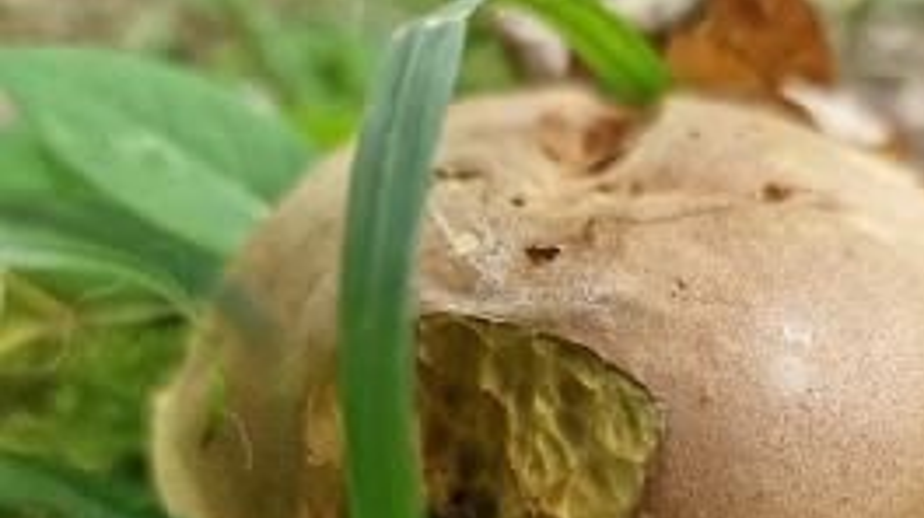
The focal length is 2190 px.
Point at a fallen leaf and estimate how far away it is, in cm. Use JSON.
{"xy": [750, 33], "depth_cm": 27.2}
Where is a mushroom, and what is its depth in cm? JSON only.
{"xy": [659, 404], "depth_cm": 19.0}
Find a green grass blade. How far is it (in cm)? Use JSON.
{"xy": [397, 383], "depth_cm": 16.2}
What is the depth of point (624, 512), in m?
0.190
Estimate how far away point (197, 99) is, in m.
0.252
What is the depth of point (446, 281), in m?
0.196
